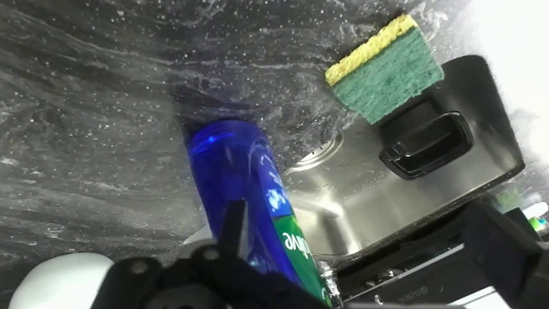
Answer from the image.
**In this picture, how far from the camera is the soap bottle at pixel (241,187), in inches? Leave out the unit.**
10.7

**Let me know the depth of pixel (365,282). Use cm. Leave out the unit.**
89.8

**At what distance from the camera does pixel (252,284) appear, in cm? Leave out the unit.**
9.4

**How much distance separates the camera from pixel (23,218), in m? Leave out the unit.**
0.328

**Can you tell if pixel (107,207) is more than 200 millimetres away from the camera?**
Yes.

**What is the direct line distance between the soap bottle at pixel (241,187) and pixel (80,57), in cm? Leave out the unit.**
12.1

